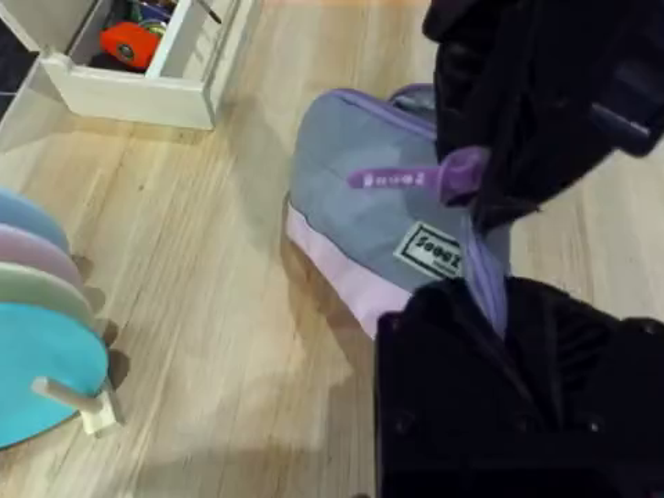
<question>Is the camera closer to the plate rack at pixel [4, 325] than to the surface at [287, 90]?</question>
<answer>Yes.</answer>
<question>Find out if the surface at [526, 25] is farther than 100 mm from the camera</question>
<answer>Yes.</answer>
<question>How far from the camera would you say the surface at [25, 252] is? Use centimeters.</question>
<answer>About 24.6 cm.</answer>
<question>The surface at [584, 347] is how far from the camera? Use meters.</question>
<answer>About 0.144 m.</answer>
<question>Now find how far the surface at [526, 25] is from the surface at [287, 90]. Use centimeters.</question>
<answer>About 29.9 cm.</answer>
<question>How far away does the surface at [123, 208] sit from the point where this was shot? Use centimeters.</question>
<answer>About 36.9 cm.</answer>
